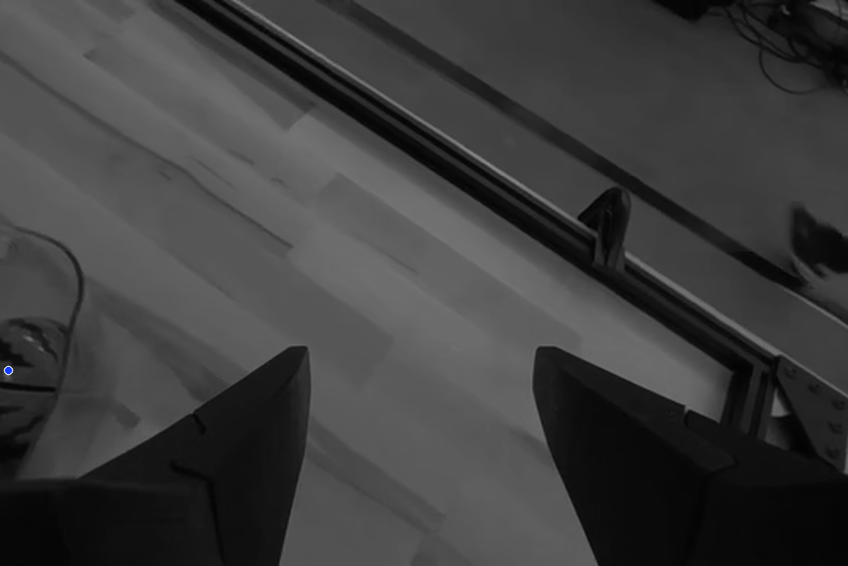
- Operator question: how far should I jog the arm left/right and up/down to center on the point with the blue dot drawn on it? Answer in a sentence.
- Shift it 18.6 centimetres to the left and 6.6 centimetres down.
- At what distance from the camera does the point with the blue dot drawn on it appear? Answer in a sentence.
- I'd say 23.5 centimetres.
